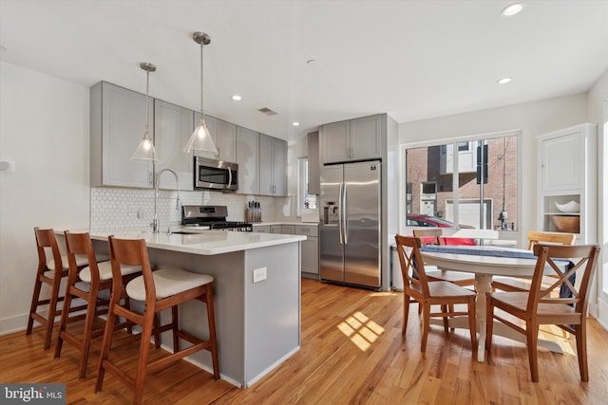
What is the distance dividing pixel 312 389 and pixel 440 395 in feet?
2.55

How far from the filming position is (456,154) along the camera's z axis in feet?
13.5

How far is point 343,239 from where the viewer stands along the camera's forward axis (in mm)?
4219

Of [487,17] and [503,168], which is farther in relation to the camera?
[503,168]

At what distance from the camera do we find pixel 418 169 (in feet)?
14.5

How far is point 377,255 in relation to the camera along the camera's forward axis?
12.9 ft

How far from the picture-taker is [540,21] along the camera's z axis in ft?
6.61

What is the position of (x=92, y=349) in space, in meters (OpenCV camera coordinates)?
(-1.69, 1.18, 2.28)

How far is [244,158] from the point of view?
4.61 metres

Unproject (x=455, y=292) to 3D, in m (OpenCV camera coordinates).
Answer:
(1.18, 0.70, 2.22)

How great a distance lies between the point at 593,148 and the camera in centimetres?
294

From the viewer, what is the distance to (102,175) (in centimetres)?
294

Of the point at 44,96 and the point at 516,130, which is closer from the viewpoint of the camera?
the point at 44,96

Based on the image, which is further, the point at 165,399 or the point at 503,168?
the point at 503,168

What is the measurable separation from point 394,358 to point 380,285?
1852mm

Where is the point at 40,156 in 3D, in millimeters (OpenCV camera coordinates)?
(-2548, -441, 2760)

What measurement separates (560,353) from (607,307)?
1.02m

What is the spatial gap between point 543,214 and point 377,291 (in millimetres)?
2177

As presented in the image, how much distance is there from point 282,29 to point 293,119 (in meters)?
2.08

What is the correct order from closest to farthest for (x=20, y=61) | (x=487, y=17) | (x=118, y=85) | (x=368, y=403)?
(x=368, y=403)
(x=487, y=17)
(x=20, y=61)
(x=118, y=85)

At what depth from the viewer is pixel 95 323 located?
109 inches

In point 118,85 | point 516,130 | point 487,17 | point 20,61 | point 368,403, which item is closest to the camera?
point 368,403

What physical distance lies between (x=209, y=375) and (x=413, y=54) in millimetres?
2959
